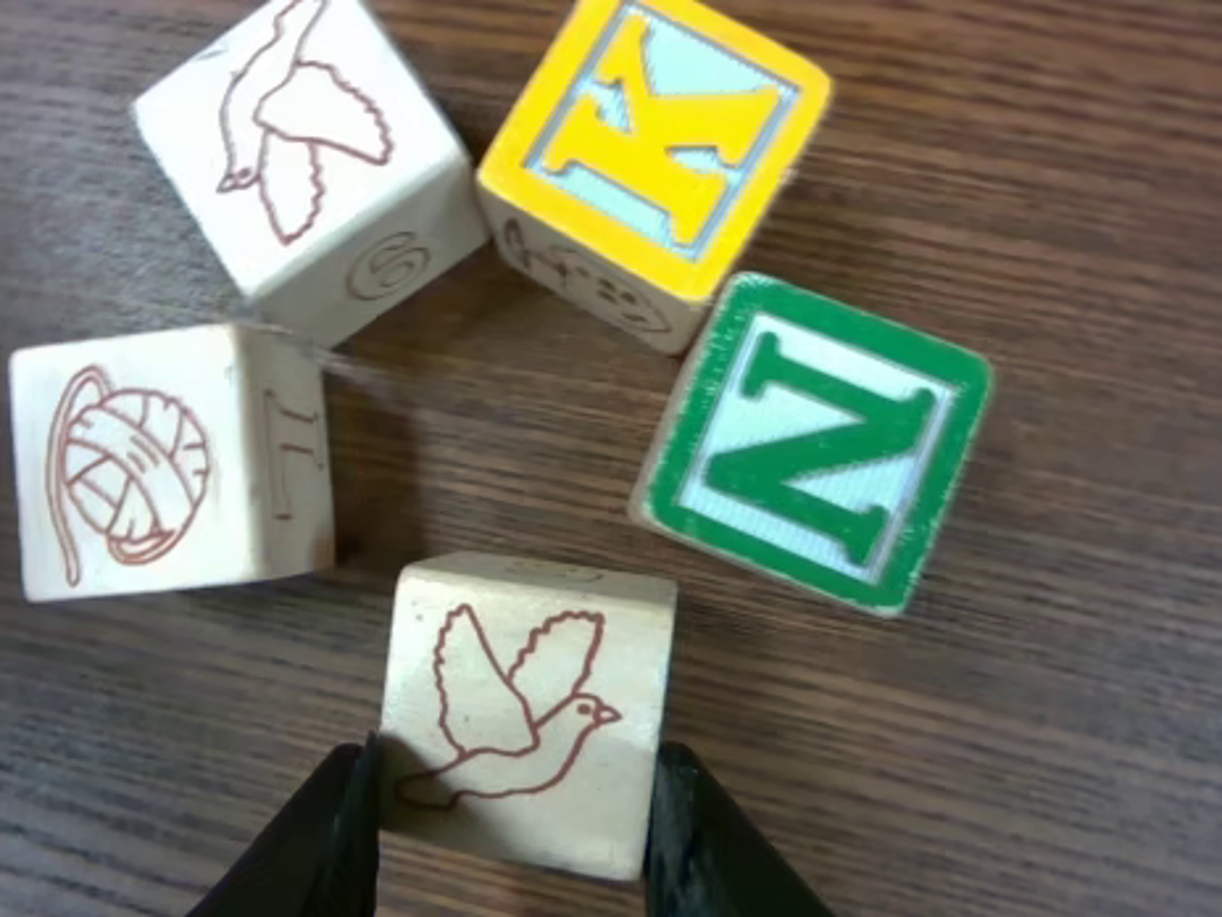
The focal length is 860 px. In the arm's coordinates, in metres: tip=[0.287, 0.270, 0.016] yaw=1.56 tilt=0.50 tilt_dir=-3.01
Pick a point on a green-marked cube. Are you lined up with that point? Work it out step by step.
Green-marked cube: pixel (825, 409)
Going straight down, the gripper lands at: (514, 786)
Offset right in the picture ≈ 0.034 m
Offset up in the picture ≈ 0.041 m
Picture right, in the arm's axes = (cos(yaw), sin(yaw)) = (cos(1.56), sin(1.56)) = (0.011, 1.000)
Picture up, in the arm's axes = (-sin(yaw), cos(yaw)) = (-1.000, 0.011)
Move = offset right × picture right + offset up × picture up = 0.034 × (0.011, 1.000) + 0.041 × (-1.000, 0.011) = (-0.041, 0.034) m
Goal = tip + move = (0.287, 0.270) + (-0.041, 0.034) = (0.246, 0.304) m
Distance to move = √((-0.041)² + 0.034²) = 0.053 m
Lined up (within 0.02 m)? 0.053 ≥ 0.02, so no
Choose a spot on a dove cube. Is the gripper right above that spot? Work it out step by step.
Dove cube: pixel (298, 135)
Going straight down, the gripper lands at: (514, 786)
Offset right in the picture ≈ -0.025 m
Offset up in the picture ≈ 0.074 m
Picture right, in the arm's axes = (cos(yaw), sin(yaw)) = (cos(1.56), sin(1.56)) = (0.011, 1.000)
Picture up, in the arm's axes = (-sin(yaw), cos(yaw)) = (-1.000, 0.011)
Move = offset right × picture right + offset up × picture up = -0.025 × (0.011, 1.000) + 0.074 × (-1.000, 0.011) = (-0.074, -0.024) m
Goal = tip + move = (0.287, 0.270) + (-0.074, -0.024) = (0.213, 0.246) m
Distance to move = √((-0.074)² + (-0.024)²) = 0.078 m
Lined up (within 0.02 m)? 0.078 ≥ 0.02, so no
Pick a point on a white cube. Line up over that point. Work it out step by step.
White cube: pixel (169, 420)
Going straight down, the gripper lands at: (514, 786)
Offset right in the picture ≈ -0.039 m
Offset up in the picture ≈ 0.041 m
Picture right, in the arm's axes = (cos(yaw), sin(yaw)) = (cos(1.56), sin(1.56)) = (0.011, 1.000)
Picture up, in the arm's axes = (-sin(yaw), cos(yaw)) = (-1.000, 0.011)
Move = offset right × picture right + offset up × picture up = -0.039 × (0.011, 1.000) + 0.041 × (-1.000, 0.011) = (-0.041, -0.039) m
Goal = tip + move = (0.287, 0.270) + (-0.041, -0.039) = (0.246, 0.231) m
Distance to move = √((-0.041)² + (-0.039)²) = 0.057 m
Lined up to begin with (within 0.02 m)? 0.057 ≥ 0.02, so no
